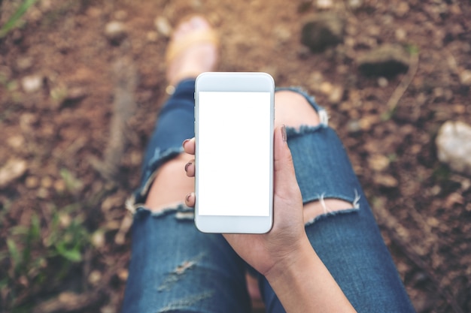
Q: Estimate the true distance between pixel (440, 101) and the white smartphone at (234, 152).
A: 32.2 centimeters.
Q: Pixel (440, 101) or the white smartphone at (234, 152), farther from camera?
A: Pixel (440, 101).
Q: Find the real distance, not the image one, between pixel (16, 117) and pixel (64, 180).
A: 10.6 centimeters.
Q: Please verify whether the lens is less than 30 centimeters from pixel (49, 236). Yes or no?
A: No.
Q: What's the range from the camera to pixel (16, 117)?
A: 69.8 centimeters.
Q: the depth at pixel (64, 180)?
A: 67.7 centimeters.
